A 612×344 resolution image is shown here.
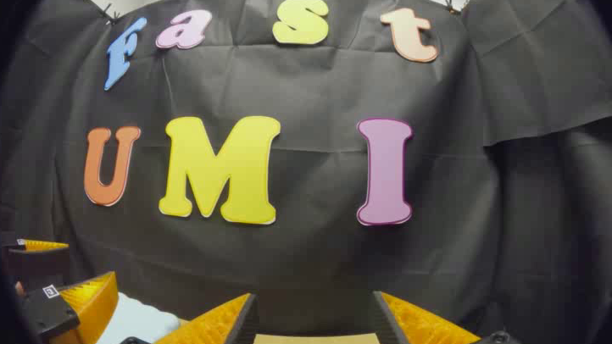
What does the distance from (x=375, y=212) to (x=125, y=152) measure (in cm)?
73.4

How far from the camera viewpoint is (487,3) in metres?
0.748

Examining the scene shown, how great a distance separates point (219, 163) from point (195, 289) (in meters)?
0.394

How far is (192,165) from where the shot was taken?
671 millimetres

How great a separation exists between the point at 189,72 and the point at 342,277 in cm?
81.5

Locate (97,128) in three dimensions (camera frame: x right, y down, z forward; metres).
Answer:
(-0.716, -0.175, 0.705)

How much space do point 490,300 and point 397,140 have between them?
25.82 inches

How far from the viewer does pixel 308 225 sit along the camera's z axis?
62.5 cm

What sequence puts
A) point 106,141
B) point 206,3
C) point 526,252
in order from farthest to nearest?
point 206,3 > point 106,141 > point 526,252

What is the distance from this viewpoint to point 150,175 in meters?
0.662

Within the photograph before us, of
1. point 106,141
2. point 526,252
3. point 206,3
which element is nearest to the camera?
point 526,252

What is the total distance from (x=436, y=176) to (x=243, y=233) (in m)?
0.541

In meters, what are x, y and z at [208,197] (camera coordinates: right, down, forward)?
(-0.250, 0.074, 0.654)

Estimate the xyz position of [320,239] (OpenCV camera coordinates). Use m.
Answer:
(0.035, 0.181, 0.620)

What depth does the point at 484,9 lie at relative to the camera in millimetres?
774

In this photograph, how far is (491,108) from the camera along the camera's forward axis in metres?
0.754

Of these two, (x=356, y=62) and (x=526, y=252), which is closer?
(x=526, y=252)

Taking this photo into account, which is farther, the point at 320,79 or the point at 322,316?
the point at 320,79

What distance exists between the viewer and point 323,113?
70.8cm

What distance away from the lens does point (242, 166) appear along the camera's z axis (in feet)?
2.199

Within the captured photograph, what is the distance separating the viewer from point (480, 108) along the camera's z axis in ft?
2.541

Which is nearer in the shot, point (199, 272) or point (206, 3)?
point (199, 272)

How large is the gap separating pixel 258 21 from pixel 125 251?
928 millimetres
